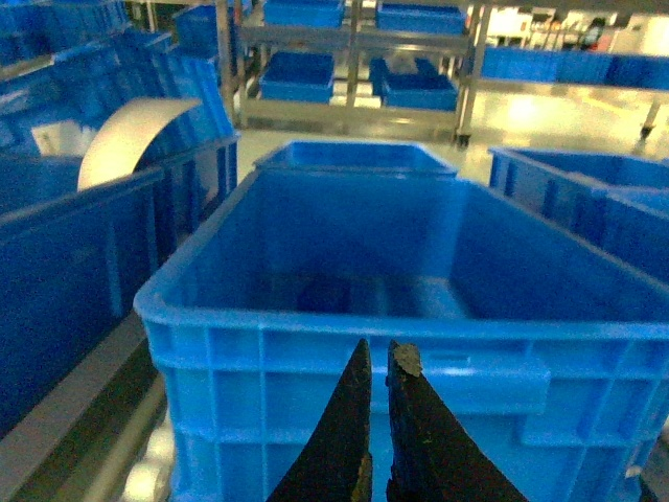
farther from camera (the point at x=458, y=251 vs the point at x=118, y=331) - the point at x=458, y=251
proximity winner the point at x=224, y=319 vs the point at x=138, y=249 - the point at x=224, y=319
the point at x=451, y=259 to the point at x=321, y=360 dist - 18 inches
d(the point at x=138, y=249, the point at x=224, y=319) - 16 inches
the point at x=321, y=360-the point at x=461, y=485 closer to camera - the point at x=461, y=485
